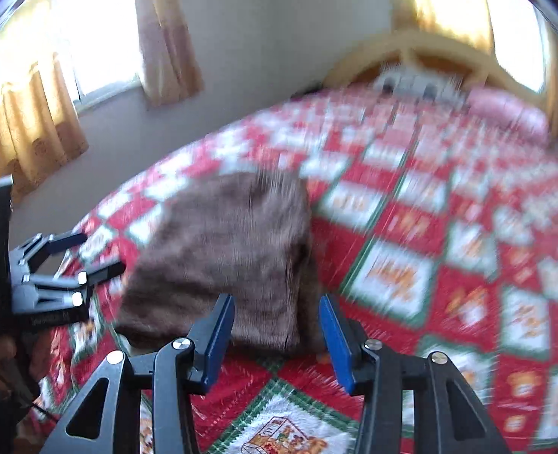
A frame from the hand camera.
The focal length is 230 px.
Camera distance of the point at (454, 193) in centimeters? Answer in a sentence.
Measured from the camera, the point at (454, 193) is 32.5 centimetres away.
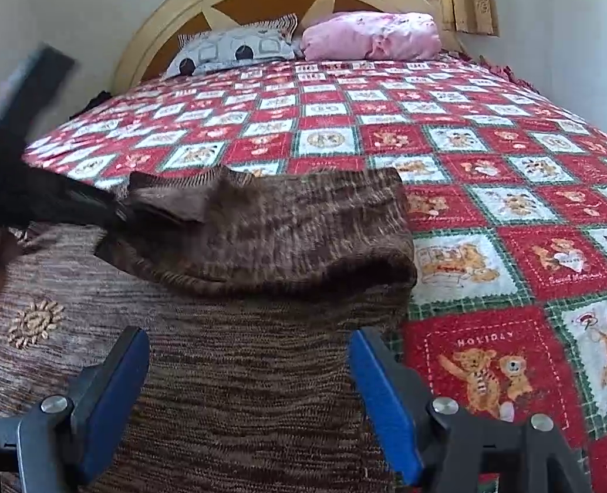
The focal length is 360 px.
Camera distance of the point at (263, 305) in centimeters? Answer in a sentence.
Measured from the camera, the point at (263, 305) is 21.3 centimetres away.
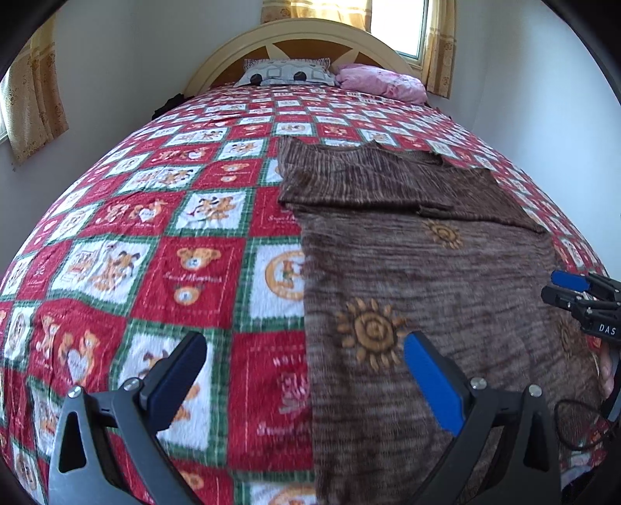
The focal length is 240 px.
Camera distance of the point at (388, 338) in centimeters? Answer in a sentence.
Measured from the camera, the point at (388, 338) is 16.6 centimetres away.
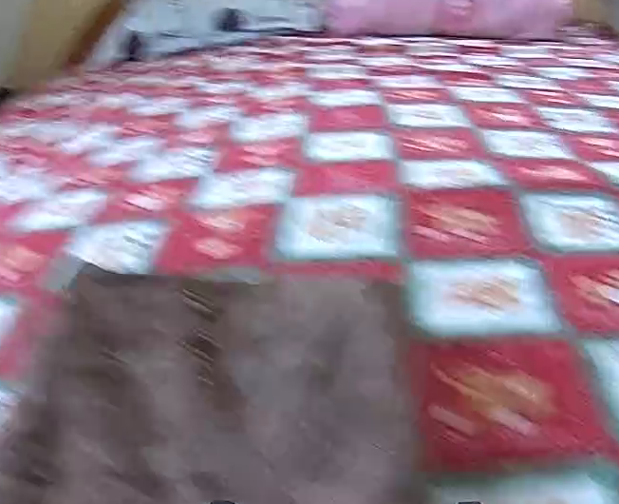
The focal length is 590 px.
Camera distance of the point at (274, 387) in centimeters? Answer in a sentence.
Measured from the camera, the point at (274, 387) is 25.2 centimetres away.
